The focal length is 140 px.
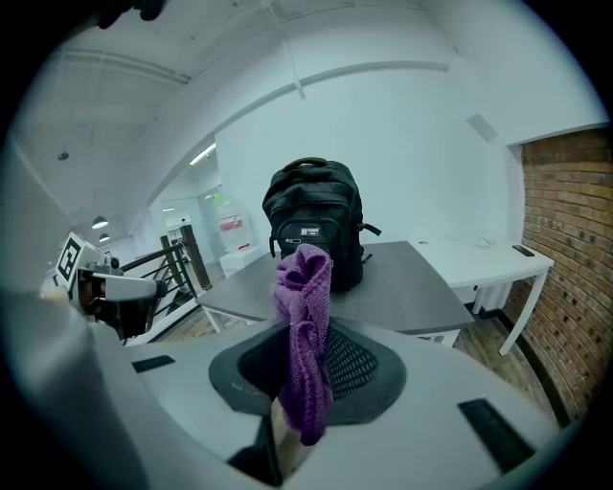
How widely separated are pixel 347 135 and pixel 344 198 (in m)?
0.84

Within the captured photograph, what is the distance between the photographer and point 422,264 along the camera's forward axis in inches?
23.39

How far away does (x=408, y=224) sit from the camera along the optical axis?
916mm

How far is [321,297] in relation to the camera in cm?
8.4

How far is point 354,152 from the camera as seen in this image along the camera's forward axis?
2.918 ft

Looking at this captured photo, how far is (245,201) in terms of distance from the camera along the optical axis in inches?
49.34

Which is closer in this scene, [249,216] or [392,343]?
[392,343]

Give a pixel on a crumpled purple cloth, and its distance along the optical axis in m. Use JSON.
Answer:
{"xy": [305, 307], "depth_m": 0.087}

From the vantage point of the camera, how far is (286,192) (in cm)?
41.6

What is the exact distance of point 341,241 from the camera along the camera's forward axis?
0.43 meters

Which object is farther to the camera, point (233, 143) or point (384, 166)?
point (233, 143)

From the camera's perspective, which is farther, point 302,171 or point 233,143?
point 233,143

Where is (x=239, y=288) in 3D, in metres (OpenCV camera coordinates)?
(-0.385, 0.230, 0.738)

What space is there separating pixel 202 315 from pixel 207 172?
135.94 inches

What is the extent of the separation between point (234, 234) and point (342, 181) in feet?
3.28

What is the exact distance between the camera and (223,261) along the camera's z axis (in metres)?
1.12

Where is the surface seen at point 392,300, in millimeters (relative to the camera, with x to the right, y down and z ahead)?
(283, 182, 443)

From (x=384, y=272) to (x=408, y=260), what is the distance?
0.18 meters
